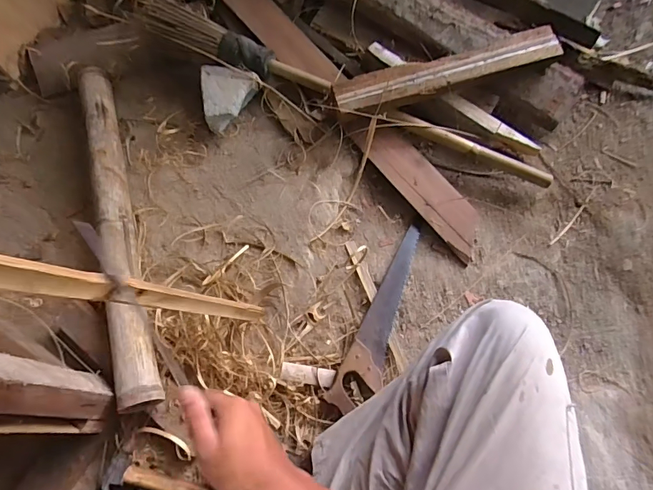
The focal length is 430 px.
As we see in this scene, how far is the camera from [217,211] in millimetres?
837

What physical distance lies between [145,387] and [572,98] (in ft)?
3.07

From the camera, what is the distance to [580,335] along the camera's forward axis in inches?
29.86

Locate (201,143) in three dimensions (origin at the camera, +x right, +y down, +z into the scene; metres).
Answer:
(-0.259, -0.212, 0.892)

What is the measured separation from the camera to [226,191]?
2.789 feet

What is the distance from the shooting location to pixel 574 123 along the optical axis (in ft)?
2.96

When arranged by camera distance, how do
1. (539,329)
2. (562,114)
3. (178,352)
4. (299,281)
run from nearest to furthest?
1. (539,329)
2. (178,352)
3. (299,281)
4. (562,114)

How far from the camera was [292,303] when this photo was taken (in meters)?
0.78

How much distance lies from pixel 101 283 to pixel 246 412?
185 millimetres

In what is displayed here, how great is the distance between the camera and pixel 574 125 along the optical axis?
35.40 inches

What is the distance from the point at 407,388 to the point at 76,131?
851 millimetres

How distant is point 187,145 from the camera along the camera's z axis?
0.89m

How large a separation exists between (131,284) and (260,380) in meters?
0.33

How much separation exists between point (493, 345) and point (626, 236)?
511mm

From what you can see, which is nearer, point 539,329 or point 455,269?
point 539,329

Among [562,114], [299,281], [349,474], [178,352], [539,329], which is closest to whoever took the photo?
[539,329]

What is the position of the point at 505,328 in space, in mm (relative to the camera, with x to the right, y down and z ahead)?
(206, 96, 493)

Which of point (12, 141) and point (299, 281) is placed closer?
point (299, 281)

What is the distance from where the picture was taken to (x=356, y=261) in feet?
2.63

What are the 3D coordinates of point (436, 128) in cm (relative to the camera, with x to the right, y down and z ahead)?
(21.2, -22.6, 82.9)

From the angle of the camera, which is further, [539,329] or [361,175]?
[361,175]

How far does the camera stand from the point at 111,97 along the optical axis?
0.89 m

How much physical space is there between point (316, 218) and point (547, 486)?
1.806ft
